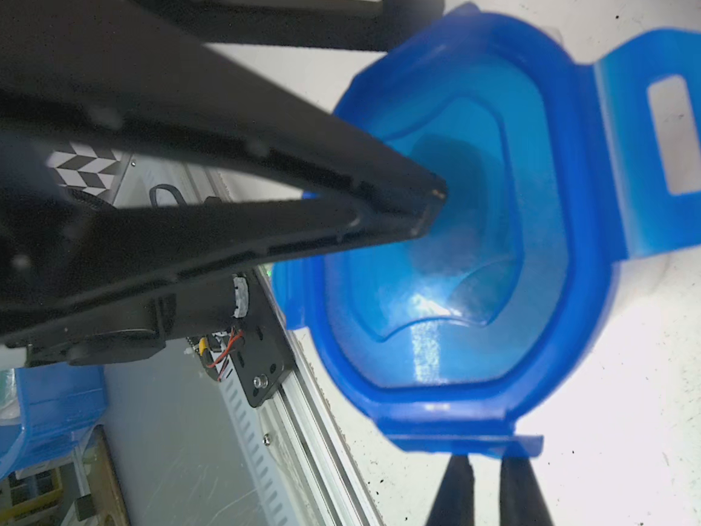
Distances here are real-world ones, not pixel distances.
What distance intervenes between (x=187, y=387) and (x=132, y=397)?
15.4 centimetres

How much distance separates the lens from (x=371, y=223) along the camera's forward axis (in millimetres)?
82

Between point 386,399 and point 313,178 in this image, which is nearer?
point 313,178

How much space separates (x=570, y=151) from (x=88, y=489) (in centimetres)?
84.5

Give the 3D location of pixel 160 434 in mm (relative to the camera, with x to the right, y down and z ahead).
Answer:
(-214, 190, 577)

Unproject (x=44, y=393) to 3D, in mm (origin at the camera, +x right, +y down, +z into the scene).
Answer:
(-381, 155, 671)

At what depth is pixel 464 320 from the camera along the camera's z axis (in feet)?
0.29

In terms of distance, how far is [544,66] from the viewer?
0.241ft

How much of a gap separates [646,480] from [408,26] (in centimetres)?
21.3

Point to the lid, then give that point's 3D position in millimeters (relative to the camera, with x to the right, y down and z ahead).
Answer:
(479,300), at (29, 8, 87)

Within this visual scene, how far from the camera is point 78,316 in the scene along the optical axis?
0.09m

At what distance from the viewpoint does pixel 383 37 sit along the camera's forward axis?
0.11 metres

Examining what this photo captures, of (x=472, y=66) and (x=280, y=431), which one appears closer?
(x=472, y=66)

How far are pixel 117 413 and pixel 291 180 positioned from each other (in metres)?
0.70

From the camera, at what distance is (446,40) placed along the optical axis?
8.9 centimetres

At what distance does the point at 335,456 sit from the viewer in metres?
0.34

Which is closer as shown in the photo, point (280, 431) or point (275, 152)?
point (275, 152)

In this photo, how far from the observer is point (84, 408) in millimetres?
691
